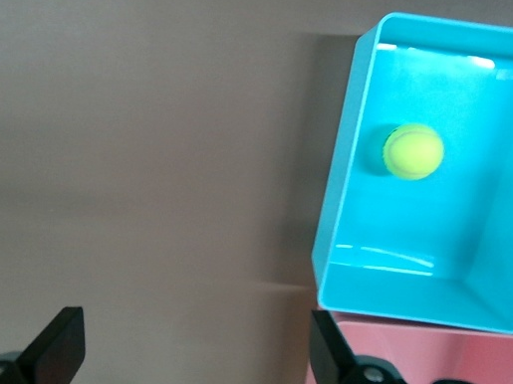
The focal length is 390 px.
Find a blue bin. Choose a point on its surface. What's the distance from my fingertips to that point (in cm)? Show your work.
Where the fingertips would meet: pixel (200, 318), depth ≈ 16.4 cm
Blue bin: pixel (343, 196), depth ≈ 40.2 cm
Ahead = object depth - fingertip depth = 40.2 - 16.4 = 23.8 cm
Right of the fingertips ≈ 13.4 cm
Down from the fingertips ≈ -4.1 cm
Straight-line distance = sqrt(ahead^2 + right^2 + down^2) = sqrt(23.8^2 + 13.4^2 + (-4.1)^2) = 27.6 cm
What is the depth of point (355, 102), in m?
0.408
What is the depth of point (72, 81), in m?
0.471
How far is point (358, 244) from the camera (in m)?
0.518
